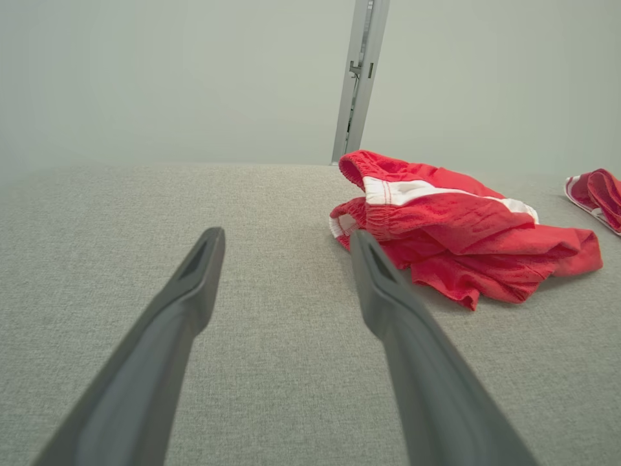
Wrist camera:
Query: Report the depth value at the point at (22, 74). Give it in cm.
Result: Approx. 63.3 cm.
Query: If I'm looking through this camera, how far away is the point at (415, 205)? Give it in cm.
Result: Approx. 23.3 cm.
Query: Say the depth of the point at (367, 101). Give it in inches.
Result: Approx. 32.3 in.
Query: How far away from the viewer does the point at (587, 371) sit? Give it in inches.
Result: Approx. 9.9 in.
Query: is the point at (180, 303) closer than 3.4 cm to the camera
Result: No.
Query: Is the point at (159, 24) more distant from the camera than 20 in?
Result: Yes.
